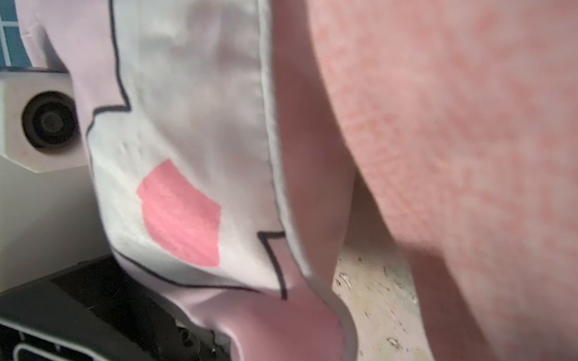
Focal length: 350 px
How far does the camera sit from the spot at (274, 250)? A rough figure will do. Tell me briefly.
It's roughly 8 cm from the lens.
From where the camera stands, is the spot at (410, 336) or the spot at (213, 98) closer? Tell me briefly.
That's the spot at (213, 98).
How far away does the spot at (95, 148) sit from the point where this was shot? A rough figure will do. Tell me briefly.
The spot at (95, 148) sits about 10 cm away.
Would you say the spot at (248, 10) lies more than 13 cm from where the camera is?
No.
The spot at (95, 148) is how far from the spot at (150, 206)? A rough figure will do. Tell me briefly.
Looks like 3 cm.
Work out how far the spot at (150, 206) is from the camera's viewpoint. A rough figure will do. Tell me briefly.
Around 9 cm.
